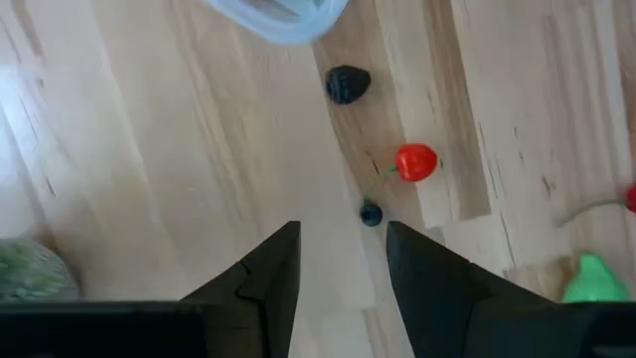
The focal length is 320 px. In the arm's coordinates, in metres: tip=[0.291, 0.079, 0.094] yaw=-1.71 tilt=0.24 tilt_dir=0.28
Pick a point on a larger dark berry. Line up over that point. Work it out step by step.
Larger dark berry: pixel (348, 84)
Spot straight below the gripper: (352, 190)
Error right in the image ≈ -0.002 m
Error up in the image ≈ 0.066 m
Image right, in the arm's axes = (cos(yaw), sin(yaw)) = (cos(-1.71), sin(-1.71)) = (-0.139, -0.990)
Image up, in the arm's axes = (-sin(yaw), cos(yaw)) = (0.990, -0.139)
Move = error right · image right + error up · image up = -0.002 · (-0.139, -0.990) + 0.066 · (0.990, -0.139) = (0.066, -0.007) m
New position = tip + move = (0.291, 0.079) + (0.066, -0.007) = (0.357, 0.072) m
Distance to move = √(0.066² + (-0.007)²) = 0.066 m
Lined up already (within 0.02 m)? 0.066 ≥ 0.02, so no
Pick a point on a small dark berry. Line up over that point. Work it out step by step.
Small dark berry: pixel (371, 215)
Spot straight below the gripper: (352, 190)
Error right in the image ≈ 0.012 m
Error up in the image ≈ -0.014 m
Image right, in the arm's axes = (cos(yaw), sin(yaw)) = (cos(-1.71), sin(-1.71)) = (-0.139, -0.990)
Image up, in the arm's axes = (-sin(yaw), cos(yaw)) = (0.990, -0.139)
Move = error right · image right + error up · image up = 0.012 · (-0.139, -0.990) + (-0.014) · (0.990, -0.139) = (-0.016, -0.010) m
New position = tip + move = (0.291, 0.079) + (-0.016, -0.010) = (0.275, 0.069) m
Distance to move = √((-0.016)² + (-0.010)²) = 0.019 m
Lined up already (within 0.02 m)? 0.019 < 0.02, so yes
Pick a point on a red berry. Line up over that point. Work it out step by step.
Red berry: pixel (415, 162)
Spot straight below the gripper: (352, 190)
Error right in the image ≈ 0.038 m
Error up in the image ≈ 0.019 m
Image right, in the arm's axes = (cos(yaw), sin(yaw)) = (cos(-1.71), sin(-1.71)) = (-0.139, -0.990)
Image up, in the arm's axes = (-sin(yaw), cos(yaw)) = (0.990, -0.139)
Move = error right · image right + error up · image up = 0.038 · (-0.139, -0.990) + 0.019 · (0.990, -0.139) = (0.014, -0.040) m
New position = tip + move = (0.291, 0.079) + (0.014, -0.040) = (0.305, 0.039) m
Distance to move = √(0.014² + (-0.040)²) = 0.042 m
Lined up already (within 0.02 m)? 0.042 ≥ 0.02, so no
